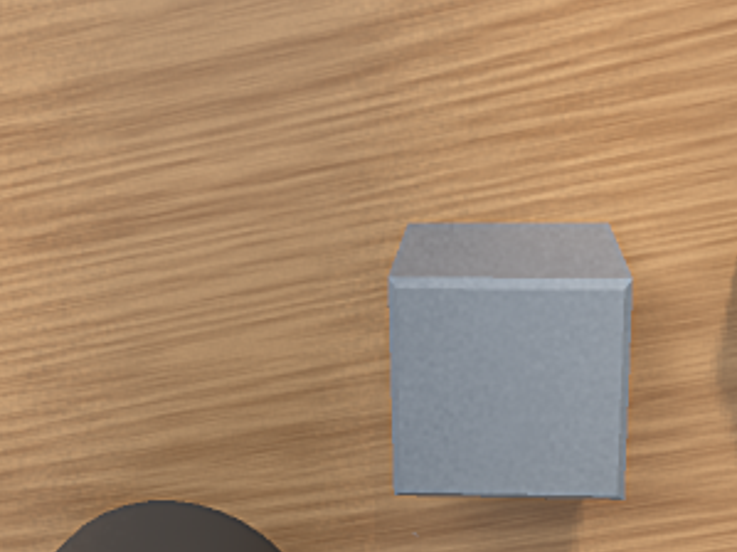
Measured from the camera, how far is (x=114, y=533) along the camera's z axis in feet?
0.54

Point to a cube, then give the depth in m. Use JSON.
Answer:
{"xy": [508, 361], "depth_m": 0.127}

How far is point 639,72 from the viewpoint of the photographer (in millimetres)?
144

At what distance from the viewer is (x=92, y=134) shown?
15.8cm

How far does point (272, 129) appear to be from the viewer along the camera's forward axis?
15.4 centimetres

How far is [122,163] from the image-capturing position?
0.520 ft

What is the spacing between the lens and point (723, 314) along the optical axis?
153mm
